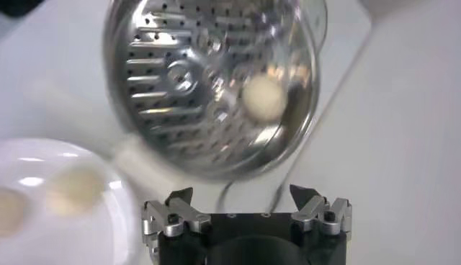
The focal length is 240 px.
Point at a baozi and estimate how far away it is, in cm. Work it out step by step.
Pixel: (262, 96)
Edges: (252, 78), (277, 118)
Apparent size = √((277 − 252)² + (118 − 78)²) = 47 px
Actual size ≈ 7.3 cm
Distance = focal length × actual size ÷ apparent size = 240 × 7.3 ÷ 47 = 37.3 cm
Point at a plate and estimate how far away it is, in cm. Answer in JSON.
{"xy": [44, 155], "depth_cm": 38.6}
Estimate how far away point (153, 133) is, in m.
0.33
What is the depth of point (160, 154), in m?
0.28
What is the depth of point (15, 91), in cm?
38.1
